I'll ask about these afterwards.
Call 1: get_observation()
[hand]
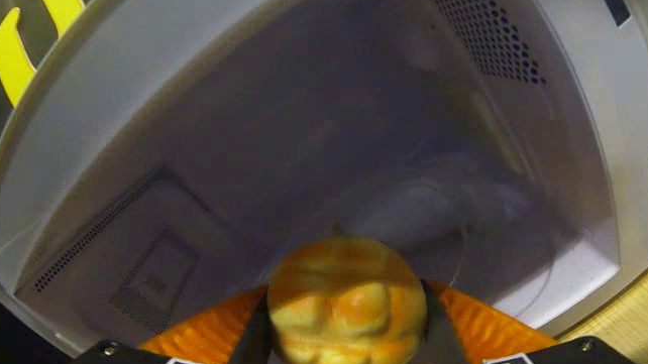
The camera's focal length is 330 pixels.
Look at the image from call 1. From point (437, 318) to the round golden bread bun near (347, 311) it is 3.3 cm.
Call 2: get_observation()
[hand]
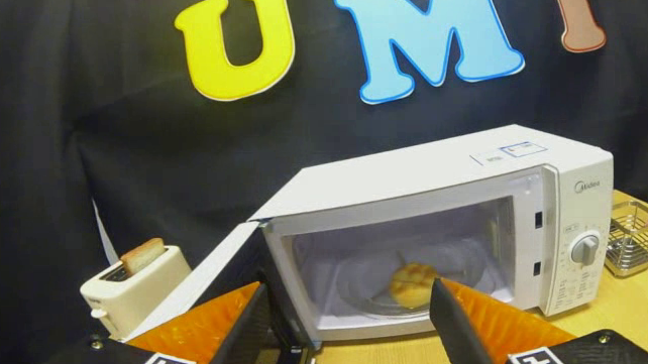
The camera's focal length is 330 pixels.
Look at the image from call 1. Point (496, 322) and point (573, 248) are 7.3 cm apart.
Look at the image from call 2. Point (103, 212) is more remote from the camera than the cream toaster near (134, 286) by 41.4 cm.
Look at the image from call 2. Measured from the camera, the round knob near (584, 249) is 26.7 cm away.
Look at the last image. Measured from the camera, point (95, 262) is 76.5 cm away.
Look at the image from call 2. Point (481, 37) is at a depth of 55.7 cm.
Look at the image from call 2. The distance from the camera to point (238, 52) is 68.4 cm.
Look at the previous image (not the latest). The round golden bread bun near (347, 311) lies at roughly 10.4 cm from the camera.
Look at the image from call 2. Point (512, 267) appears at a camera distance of 33.8 cm.
